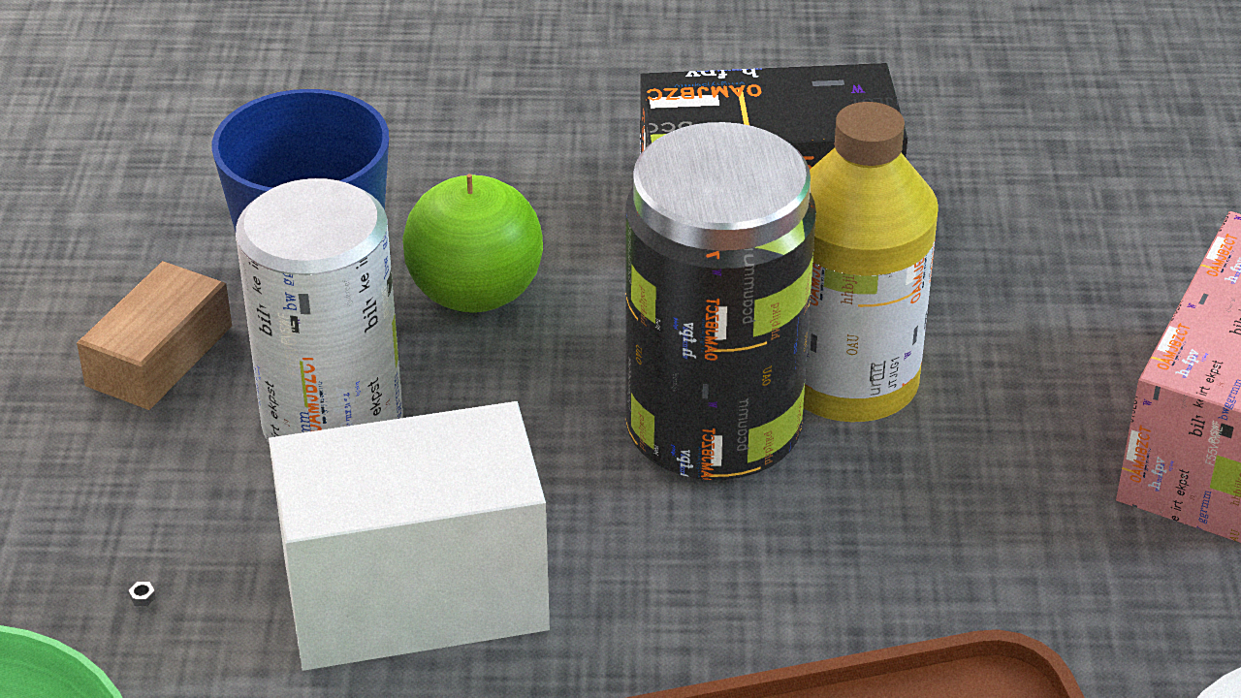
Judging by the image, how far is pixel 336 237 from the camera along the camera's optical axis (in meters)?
1.039

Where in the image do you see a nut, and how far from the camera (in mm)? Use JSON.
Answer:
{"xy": [141, 589], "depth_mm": 1046}

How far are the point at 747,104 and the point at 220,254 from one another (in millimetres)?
279

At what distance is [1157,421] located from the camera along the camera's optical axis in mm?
1050

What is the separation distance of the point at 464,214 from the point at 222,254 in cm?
14.9

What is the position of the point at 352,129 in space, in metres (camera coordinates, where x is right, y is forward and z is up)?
(-0.128, 1.151, 0.105)

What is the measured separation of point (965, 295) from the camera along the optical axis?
1.200 metres

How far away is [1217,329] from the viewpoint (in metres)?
1.065

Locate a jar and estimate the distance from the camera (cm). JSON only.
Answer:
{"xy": [717, 300], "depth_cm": 102.2}

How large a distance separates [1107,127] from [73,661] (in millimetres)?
643

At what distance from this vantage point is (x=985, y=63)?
1.354 m

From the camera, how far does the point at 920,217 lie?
1070 mm

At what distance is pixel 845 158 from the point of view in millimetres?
1058

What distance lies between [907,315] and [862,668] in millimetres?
178

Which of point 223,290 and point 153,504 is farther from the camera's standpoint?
point 223,290

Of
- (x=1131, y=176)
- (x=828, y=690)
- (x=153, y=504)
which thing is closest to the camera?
(x=828, y=690)

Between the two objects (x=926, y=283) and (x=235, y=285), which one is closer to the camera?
(x=926, y=283)

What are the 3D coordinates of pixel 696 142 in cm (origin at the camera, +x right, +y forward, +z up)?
(3.3, 104.5, 9.0)

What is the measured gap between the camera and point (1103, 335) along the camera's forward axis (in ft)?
3.860
